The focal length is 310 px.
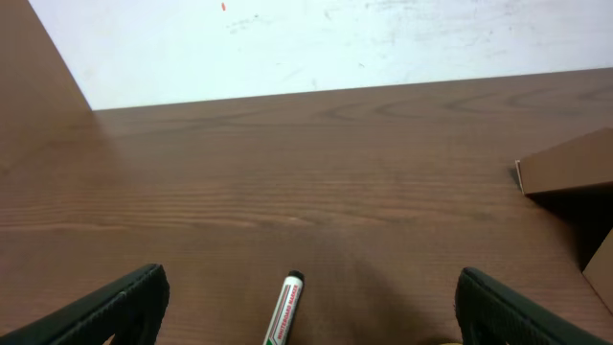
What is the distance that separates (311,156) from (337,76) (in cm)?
22.3

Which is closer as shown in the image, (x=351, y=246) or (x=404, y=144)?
(x=351, y=246)

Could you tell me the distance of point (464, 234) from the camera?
0.966 feet

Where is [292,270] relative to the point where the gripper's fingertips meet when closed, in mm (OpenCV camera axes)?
(-14, 56, 190)

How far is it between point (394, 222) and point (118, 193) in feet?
1.177

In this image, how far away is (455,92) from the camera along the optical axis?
0.530 metres

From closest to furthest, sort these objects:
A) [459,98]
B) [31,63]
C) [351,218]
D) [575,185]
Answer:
[575,185]
[351,218]
[459,98]
[31,63]

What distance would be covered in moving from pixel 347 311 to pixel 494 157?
0.271 meters

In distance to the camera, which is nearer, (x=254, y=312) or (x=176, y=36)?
(x=254, y=312)

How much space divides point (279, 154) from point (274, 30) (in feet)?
0.796

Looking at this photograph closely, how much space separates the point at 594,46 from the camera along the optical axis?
0.514 metres

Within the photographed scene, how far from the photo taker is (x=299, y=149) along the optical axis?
0.446 m

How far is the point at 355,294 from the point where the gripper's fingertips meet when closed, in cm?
18.2

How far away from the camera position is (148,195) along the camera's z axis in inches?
15.97

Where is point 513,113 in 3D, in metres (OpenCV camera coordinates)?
(0.302, -0.088, 0.455)

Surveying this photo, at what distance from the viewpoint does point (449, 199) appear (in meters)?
0.333

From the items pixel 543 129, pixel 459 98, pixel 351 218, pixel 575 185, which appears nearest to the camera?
pixel 575 185

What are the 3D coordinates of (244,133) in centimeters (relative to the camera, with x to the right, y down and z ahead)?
(-10.5, -6.4, 50.5)

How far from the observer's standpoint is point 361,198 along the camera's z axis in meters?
0.352

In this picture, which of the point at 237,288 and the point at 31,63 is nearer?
the point at 237,288

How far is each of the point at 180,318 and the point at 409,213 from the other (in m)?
0.237

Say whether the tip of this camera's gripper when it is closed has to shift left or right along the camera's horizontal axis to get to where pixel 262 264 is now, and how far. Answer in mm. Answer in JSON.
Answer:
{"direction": "left", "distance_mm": 43}

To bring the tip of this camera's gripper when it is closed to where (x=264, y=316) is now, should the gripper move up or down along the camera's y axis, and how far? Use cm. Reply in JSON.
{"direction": "down", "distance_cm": 8.4}

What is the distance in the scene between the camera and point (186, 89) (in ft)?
2.044

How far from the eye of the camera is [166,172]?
0.443 metres

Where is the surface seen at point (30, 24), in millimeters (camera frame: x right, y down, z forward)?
(-501, -267, 553)

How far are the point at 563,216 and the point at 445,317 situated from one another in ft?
0.554
